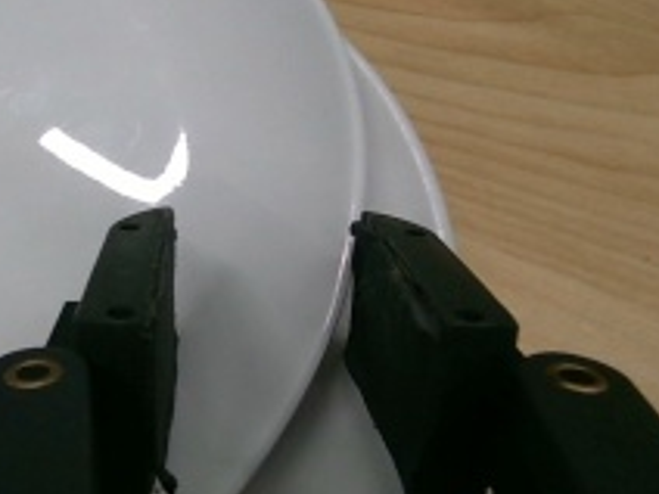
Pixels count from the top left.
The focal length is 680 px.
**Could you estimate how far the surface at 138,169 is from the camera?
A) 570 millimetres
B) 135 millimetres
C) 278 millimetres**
B

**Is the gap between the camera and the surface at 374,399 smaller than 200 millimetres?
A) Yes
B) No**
A

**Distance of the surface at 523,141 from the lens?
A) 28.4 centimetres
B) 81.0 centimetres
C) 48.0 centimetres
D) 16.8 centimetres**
D

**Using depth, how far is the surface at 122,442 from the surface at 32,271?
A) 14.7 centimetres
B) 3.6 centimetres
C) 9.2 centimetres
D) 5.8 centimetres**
D

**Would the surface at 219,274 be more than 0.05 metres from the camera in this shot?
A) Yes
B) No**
A

